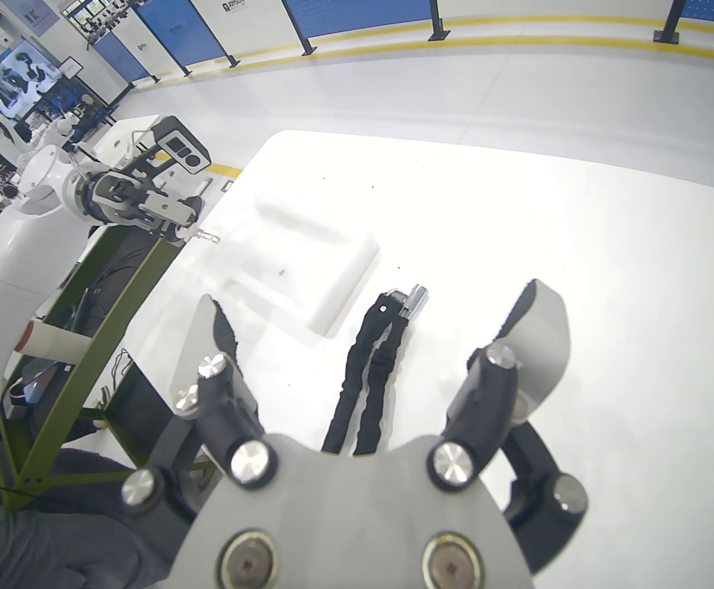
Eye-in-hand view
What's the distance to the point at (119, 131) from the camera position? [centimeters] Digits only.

197.1

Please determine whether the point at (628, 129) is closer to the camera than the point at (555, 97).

yes

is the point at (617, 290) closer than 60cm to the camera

yes

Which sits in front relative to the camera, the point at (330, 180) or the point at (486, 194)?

point at (486, 194)

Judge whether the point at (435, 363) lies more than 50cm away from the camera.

no

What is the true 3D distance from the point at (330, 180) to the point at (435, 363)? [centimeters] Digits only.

37.5

